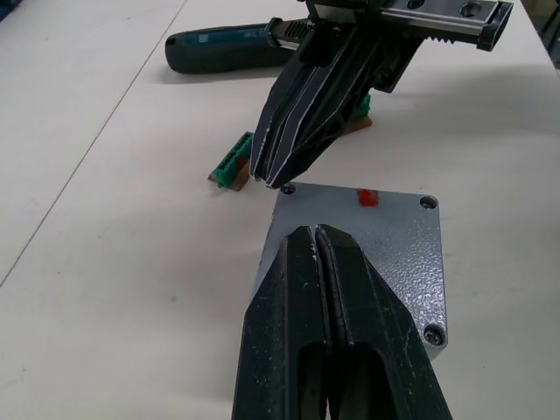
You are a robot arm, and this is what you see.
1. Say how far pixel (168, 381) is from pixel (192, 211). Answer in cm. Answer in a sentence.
Going straight from pixel (168, 381) to pixel (192, 211) covers 10.8 cm.
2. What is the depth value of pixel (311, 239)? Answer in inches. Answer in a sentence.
The estimated depth of pixel (311, 239) from the camera is 3.3 in.
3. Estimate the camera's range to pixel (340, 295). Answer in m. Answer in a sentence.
Pixel (340, 295) has a depth from the camera of 0.064 m.
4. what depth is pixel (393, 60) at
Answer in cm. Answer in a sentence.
The distance between the lens and pixel (393, 60) is 14.7 cm.
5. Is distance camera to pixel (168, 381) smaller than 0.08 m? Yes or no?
no
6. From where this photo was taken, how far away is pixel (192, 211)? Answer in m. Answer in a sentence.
From the viewpoint of this photo, pixel (192, 211) is 0.239 m away.
